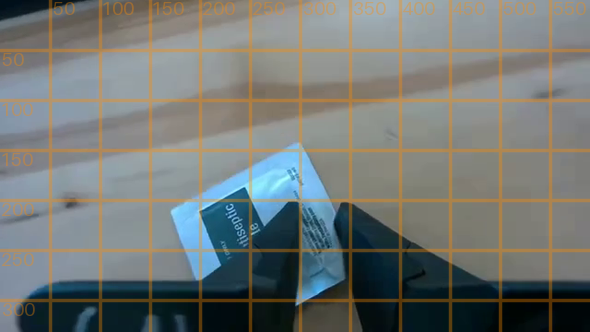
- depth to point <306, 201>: 8.6 centimetres
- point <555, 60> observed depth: 8.4 centimetres
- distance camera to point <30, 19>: 11.8 centimetres
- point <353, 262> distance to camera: 7.5 centimetres
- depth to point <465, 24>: 9.0 centimetres
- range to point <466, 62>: 8.8 centimetres
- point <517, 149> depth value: 8.1 centimetres
